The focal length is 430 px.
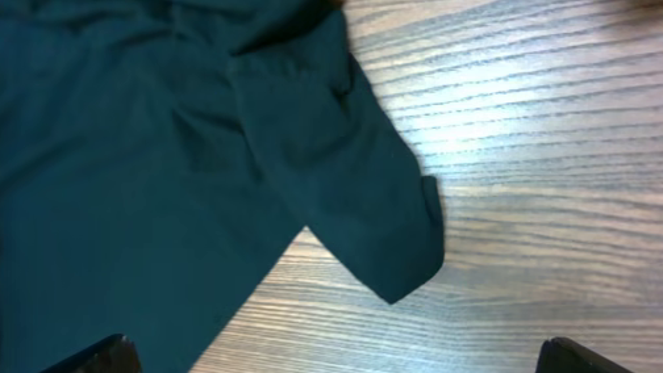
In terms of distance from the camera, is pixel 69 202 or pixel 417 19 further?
pixel 69 202

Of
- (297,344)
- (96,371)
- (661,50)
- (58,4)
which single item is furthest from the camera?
(58,4)

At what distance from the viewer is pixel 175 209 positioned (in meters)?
0.343

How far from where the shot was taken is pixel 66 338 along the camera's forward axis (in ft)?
1.247

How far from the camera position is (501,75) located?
27.1 centimetres

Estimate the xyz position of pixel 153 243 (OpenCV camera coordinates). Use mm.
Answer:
(-146, 47, 350)

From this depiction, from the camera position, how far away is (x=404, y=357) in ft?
0.962

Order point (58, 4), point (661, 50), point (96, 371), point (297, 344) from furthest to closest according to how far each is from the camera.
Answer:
1. point (58, 4)
2. point (297, 344)
3. point (661, 50)
4. point (96, 371)

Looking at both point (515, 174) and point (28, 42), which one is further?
point (28, 42)

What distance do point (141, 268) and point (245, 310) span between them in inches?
3.92

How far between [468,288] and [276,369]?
0.158 meters

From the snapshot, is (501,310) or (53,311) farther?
(53,311)

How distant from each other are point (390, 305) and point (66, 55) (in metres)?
0.340

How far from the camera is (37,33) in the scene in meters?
0.379

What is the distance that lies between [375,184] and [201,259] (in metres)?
0.152

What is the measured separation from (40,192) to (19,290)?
0.321ft

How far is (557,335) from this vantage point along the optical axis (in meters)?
0.265

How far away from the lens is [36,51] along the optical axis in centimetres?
38.0

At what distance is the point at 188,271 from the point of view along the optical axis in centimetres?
34.1

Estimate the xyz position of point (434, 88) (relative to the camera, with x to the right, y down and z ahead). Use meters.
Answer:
(0.068, -0.064, 0.283)

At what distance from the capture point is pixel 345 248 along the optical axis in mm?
303

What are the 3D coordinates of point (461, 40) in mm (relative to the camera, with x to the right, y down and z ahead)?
(84, -95, 278)

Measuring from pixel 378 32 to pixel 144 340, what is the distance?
1.015 ft
